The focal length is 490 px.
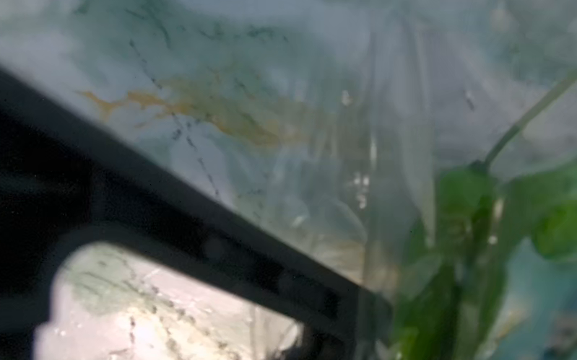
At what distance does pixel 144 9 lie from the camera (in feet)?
0.46

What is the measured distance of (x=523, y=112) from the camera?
0.400 ft

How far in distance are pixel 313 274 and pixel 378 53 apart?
6.7 cm

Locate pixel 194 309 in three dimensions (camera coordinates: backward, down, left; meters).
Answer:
(-0.137, 0.034, 0.025)

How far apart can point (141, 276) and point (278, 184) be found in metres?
0.04

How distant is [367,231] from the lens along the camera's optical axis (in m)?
0.13

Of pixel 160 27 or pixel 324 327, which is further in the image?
pixel 160 27

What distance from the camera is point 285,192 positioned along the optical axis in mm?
133

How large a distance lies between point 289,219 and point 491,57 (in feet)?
0.21

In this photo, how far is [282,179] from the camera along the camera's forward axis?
0.436 ft

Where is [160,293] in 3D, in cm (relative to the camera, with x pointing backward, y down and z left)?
(-13.9, 3.0, 3.4)

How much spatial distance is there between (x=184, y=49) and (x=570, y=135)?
0.332 ft

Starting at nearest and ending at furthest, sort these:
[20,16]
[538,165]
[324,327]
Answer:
[324,327] < [538,165] < [20,16]

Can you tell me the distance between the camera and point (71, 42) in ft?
0.47

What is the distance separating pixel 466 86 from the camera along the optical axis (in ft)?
0.41

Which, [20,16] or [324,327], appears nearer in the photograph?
[324,327]

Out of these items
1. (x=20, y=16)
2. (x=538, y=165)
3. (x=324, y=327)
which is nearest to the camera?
(x=324, y=327)

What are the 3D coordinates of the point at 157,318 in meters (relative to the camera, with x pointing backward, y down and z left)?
(-0.139, 0.036, 0.035)

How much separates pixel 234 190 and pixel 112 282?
41 millimetres

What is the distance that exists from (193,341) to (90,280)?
31 mm

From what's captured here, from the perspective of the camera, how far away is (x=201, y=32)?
136 millimetres

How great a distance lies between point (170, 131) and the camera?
0.452ft

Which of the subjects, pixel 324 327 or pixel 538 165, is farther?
pixel 538 165
